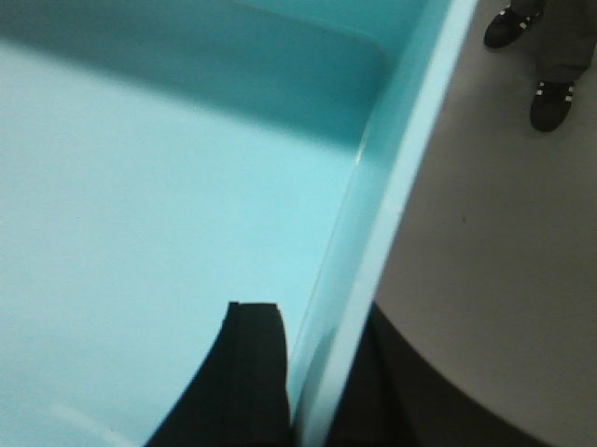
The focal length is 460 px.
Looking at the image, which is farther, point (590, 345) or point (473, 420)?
point (590, 345)

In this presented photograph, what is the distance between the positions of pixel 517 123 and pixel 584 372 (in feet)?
2.111

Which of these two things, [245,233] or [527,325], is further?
[527,325]

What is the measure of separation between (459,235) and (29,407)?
3.695 ft

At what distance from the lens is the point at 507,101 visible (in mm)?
1233

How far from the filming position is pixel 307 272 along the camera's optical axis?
0.195 m

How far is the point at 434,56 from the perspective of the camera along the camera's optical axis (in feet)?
0.373

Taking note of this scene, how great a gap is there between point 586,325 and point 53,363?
4.379ft

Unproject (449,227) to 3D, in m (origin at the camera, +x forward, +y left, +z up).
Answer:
(1.191, -0.389, -0.050)

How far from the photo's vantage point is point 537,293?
119.3 cm

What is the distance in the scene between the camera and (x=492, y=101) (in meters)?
1.232

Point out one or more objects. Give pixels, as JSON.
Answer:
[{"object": "blue bin", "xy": [140, 186]}]

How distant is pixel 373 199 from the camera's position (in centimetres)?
13.1

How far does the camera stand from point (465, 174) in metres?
1.202

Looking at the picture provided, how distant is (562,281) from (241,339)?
131.3cm

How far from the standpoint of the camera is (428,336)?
3.902ft

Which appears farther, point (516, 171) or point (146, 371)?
point (516, 171)

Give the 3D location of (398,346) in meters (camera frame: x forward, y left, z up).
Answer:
(0.088, -0.019, -0.027)
